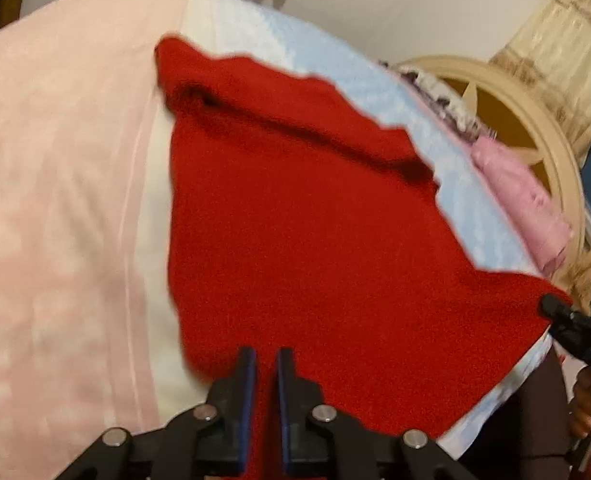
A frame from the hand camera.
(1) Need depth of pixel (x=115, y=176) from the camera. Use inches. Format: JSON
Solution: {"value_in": 6.2}
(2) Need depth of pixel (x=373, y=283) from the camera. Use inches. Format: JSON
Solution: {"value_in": 8.2}
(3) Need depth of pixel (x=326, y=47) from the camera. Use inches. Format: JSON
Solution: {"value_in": 33.4}
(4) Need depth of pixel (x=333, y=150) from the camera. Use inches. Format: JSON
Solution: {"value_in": 11.5}
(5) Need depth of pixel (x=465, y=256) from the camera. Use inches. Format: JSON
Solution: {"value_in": 12.8}
